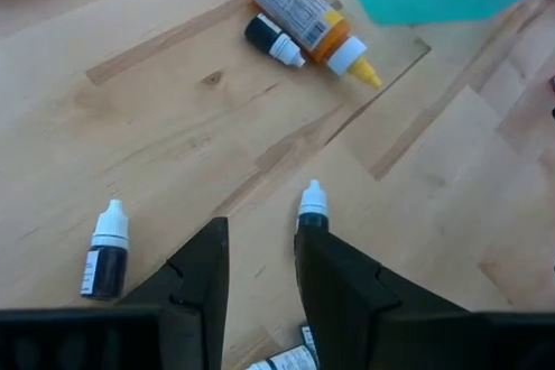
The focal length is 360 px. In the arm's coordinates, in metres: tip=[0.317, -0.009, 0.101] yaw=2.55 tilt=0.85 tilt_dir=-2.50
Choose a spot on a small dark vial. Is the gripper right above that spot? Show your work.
Small dark vial: at (312, 204)
Spot straight below the gripper: (187, 282)
Offset right in the image: about 0.069 m
Offset up in the image: about 0.045 m
Image right, in the arm's axes = (cos(yaw), sin(yaw)) = (cos(2.55), sin(2.55)) = (-0.830, 0.558)
Image up, in the arm's axes = (-sin(yaw), cos(yaw)) = (-0.558, -0.830)
Move = offset right * image right + offset up * image up = 0.069 * (-0.830, 0.558) + 0.045 * (-0.558, -0.830) = (-0.082, 0.001) m
Goal = tip + move = (0.317, -0.009) + (-0.082, 0.001) = (0.235, -0.008) m
Distance to move = sqrt((-0.082)^2 + 0.001^2) = 0.082 m
Lined up (within 0.02 m)? 0.082 >= 0.02, so no
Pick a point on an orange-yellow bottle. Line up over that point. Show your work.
Orange-yellow bottle: at (313, 17)
Spot straight below the gripper: (187, 282)
Offset right in the image: about 0.071 m
Offset up in the image: about 0.178 m
Image right, in the arm's axes = (cos(yaw), sin(yaw)) = (cos(2.55), sin(2.55)) = (-0.830, 0.558)
Image up, in the arm's axes = (-sin(yaw), cos(yaw)) = (-0.558, -0.830)
Move = offset right * image right + offset up * image up = 0.071 * (-0.830, 0.558) + 0.178 * (-0.558, -0.830) = (-0.158, -0.108) m
Goal = tip + move = (0.317, -0.009) + (-0.158, -0.108) = (0.159, -0.117) m
Distance to move = sqrt((-0.158)^2 + (-0.108)^2) = 0.191 m
Lined up to begin with (within 0.02 m)? 0.191 >= 0.02, so no
